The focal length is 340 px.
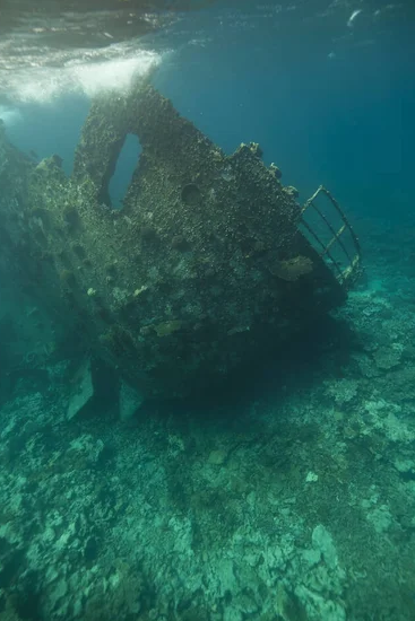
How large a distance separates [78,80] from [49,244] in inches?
719

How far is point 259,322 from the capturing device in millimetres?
7178

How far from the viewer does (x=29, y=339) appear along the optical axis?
12.2m

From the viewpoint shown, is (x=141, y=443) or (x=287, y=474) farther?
(x=141, y=443)

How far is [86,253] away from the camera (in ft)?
27.5

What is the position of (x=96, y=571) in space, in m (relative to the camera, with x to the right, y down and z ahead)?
(-1.94, 4.58, 5.98)

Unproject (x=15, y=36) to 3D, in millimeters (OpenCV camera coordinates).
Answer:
(-6779, -9677, 12047)

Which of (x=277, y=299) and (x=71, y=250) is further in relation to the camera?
(x=71, y=250)

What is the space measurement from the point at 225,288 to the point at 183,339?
53.5 inches

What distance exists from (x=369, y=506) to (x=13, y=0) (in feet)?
48.5

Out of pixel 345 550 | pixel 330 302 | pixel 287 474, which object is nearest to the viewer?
pixel 345 550

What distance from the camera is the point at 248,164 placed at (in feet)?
21.5

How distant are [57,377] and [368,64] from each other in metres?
59.9

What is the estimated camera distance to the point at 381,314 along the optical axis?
10948mm

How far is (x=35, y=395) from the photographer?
1042 centimetres

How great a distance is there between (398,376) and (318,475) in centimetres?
349

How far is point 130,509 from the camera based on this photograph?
23.1ft

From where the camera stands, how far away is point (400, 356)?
8.87 metres

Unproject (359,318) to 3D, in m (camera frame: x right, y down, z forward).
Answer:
(4.65, 0.26, 10.44)

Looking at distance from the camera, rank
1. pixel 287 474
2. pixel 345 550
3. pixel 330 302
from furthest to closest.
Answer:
1. pixel 330 302
2. pixel 287 474
3. pixel 345 550

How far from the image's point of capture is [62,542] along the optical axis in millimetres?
6488

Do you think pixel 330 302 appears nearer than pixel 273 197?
No

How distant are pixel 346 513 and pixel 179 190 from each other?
22.2 ft
